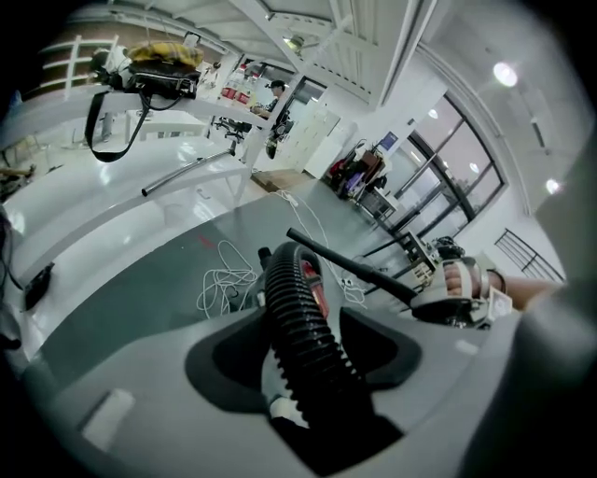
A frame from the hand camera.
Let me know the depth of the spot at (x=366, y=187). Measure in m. 3.65 metres.
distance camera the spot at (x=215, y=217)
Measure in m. 0.98 metres.
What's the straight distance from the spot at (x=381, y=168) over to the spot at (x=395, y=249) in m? 2.23 metres.
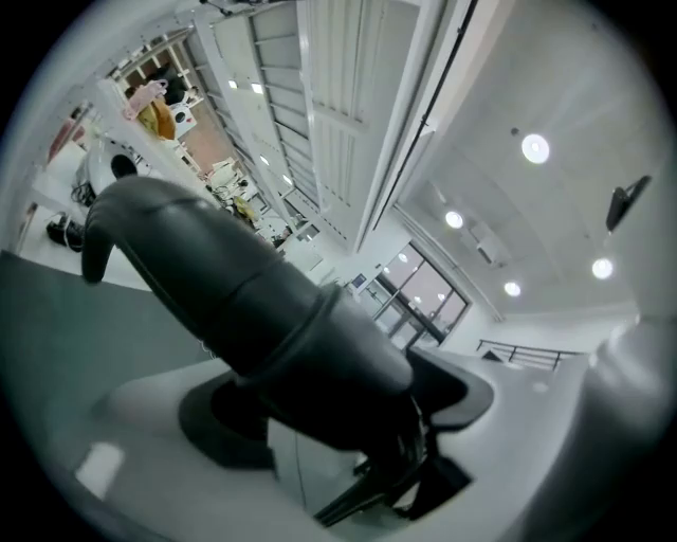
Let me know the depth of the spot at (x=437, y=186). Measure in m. 4.42 metres.
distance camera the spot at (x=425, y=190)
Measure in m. 4.81 metres.
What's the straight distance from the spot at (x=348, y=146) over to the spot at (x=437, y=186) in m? 3.95 metres.
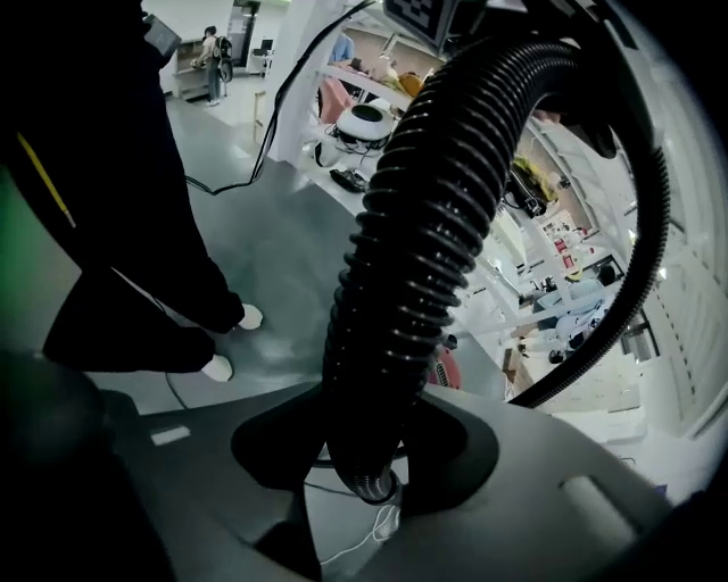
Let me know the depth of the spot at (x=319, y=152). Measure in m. 0.90 metres.
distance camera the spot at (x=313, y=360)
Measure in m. 0.73 metres.
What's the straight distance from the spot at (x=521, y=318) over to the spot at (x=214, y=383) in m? 1.72 metres.
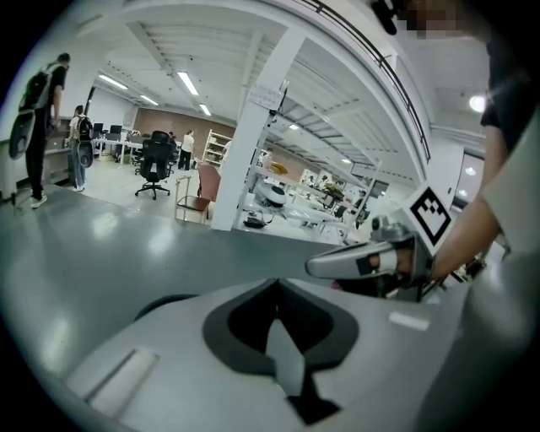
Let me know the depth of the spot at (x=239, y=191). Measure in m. 1.17 metres.
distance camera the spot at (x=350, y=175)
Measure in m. 1.66 metres.
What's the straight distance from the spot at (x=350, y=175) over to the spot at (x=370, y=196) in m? 5.00 metres.
